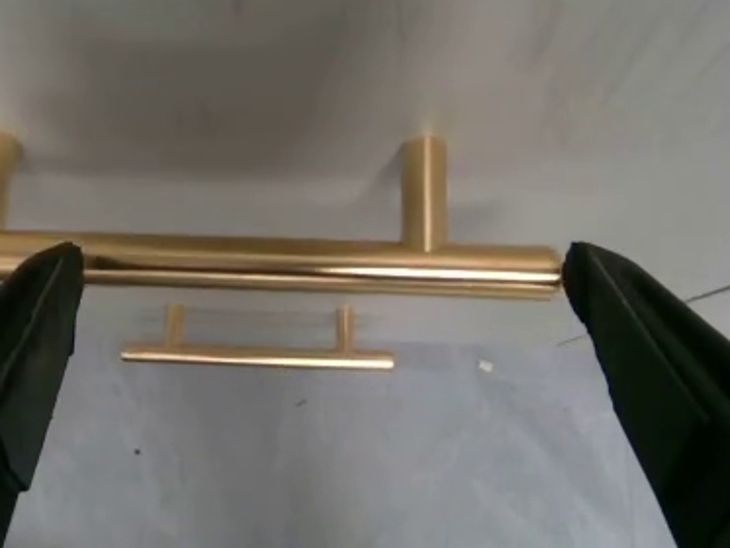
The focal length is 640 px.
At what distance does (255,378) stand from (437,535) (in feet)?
0.63

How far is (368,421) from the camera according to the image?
1.760 feet

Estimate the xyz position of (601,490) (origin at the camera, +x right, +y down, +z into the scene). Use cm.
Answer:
(18.8, 17.5, 54.3)

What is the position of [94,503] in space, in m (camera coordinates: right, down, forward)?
(-0.223, 0.190, 0.502)

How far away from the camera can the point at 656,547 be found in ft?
1.77

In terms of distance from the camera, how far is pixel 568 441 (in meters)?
0.55

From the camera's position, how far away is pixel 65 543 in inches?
19.41

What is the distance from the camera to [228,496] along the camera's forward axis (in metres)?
0.51

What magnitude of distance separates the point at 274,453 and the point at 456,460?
0.15m

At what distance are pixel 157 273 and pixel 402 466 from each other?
42.1 cm

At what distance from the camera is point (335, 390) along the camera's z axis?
1.770ft

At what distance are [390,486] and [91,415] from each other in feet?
0.84

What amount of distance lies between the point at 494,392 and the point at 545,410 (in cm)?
4.3

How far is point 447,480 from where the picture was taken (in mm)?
532

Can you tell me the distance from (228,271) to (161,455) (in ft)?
1.37

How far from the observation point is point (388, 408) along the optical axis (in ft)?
1.77

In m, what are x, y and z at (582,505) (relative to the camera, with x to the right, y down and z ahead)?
(0.171, 0.187, 0.539)

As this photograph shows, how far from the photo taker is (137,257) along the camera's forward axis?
0.488 ft
